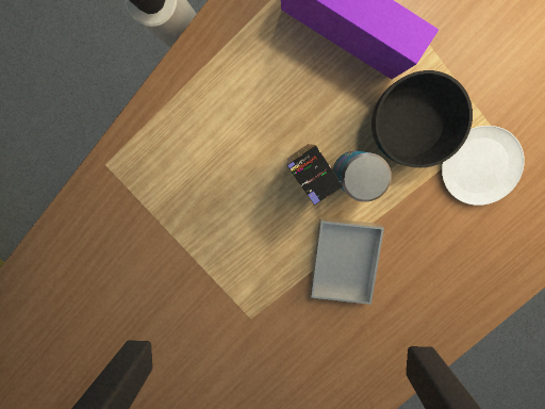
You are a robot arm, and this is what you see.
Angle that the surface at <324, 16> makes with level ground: 90 deg
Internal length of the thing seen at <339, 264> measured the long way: 142mm
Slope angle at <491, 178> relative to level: 0 deg
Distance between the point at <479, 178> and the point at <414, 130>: 147mm
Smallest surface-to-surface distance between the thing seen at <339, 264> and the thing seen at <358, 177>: 54mm
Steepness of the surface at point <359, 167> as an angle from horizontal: 0 deg
